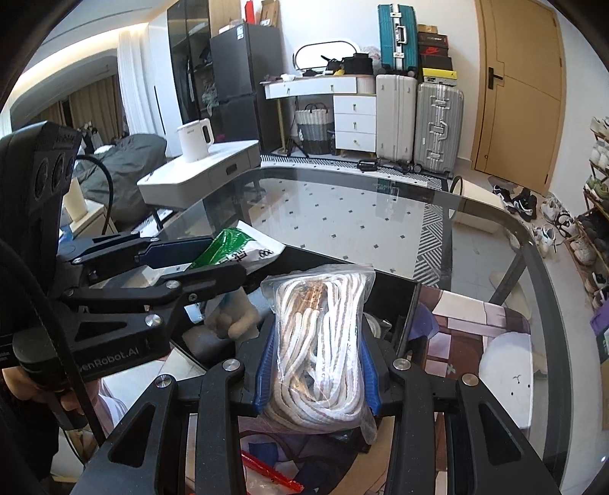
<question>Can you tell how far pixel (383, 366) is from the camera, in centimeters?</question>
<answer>About 7.9 centimeters.</answer>
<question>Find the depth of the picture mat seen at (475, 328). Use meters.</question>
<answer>About 0.197 meters.</answer>
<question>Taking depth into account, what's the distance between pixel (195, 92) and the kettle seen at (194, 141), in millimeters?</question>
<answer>About 1742 millimeters.</answer>
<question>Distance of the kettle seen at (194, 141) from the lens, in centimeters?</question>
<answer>About 100.7 centimeters.</answer>
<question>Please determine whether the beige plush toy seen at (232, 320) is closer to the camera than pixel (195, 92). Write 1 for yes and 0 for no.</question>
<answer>1</answer>
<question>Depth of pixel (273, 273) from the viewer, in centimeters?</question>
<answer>About 21.3 centimeters.</answer>
